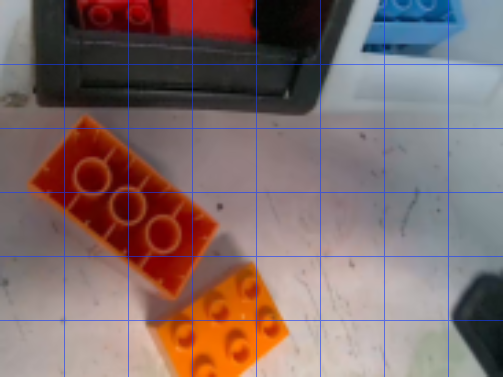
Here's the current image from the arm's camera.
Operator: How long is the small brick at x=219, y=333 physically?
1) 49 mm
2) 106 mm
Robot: 1) 49 mm
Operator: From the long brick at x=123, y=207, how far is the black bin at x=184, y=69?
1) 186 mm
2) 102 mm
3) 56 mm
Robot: 3) 56 mm
